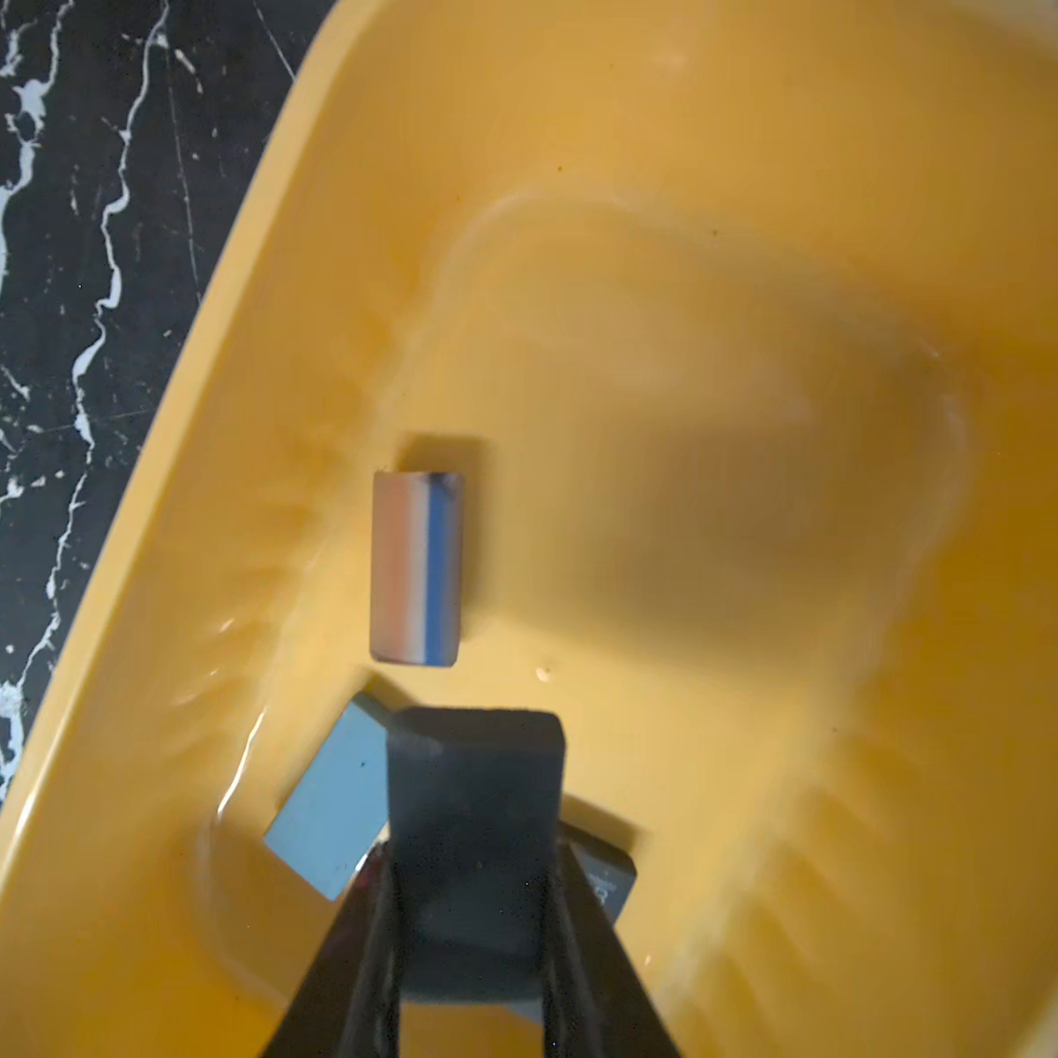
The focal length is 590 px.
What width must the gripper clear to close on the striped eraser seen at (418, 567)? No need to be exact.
22 millimetres
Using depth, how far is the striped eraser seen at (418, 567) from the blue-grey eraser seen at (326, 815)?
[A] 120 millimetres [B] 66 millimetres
B
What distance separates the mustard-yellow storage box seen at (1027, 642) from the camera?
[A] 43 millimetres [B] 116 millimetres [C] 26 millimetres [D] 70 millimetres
B
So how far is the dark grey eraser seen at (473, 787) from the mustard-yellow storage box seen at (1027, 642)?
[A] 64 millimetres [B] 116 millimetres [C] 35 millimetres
B
